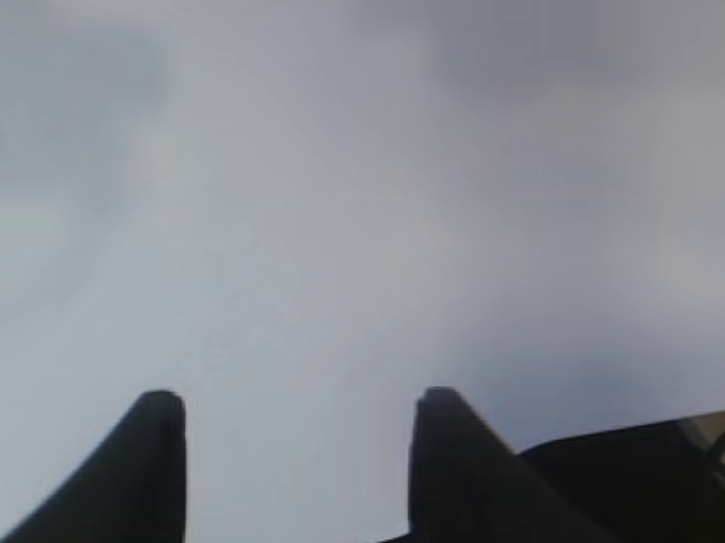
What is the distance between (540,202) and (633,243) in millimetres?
35

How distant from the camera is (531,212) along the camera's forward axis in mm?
286

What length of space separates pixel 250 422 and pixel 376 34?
0.417ft

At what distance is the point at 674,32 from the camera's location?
11.21 inches

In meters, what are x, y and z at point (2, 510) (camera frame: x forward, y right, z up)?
(0.266, -0.110, -0.073)

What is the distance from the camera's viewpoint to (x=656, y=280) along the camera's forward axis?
301 millimetres

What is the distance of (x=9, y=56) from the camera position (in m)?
0.240

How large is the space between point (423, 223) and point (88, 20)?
118 millimetres

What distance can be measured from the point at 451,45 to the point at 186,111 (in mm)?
84

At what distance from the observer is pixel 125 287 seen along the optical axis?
26.1 centimetres

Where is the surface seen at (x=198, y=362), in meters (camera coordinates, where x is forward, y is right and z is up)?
(0.271, -0.051, -0.028)

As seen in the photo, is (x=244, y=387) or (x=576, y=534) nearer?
(x=576, y=534)

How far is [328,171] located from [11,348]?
10.9 centimetres

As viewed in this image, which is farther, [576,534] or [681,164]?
[681,164]

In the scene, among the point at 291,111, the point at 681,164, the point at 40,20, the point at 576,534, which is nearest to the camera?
the point at 576,534

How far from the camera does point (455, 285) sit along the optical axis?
0.285 metres

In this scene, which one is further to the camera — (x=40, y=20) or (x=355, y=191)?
(x=355, y=191)

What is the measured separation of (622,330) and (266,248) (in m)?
0.123

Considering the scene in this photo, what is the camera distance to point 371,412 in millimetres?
287

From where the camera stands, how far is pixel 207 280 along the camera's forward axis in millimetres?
266

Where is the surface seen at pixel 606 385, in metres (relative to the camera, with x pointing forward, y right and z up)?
(0.305, 0.081, -0.038)

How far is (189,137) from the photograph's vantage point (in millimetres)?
256

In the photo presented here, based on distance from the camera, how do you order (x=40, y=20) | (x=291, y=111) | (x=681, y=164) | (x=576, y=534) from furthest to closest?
1. (x=681, y=164)
2. (x=291, y=111)
3. (x=40, y=20)
4. (x=576, y=534)
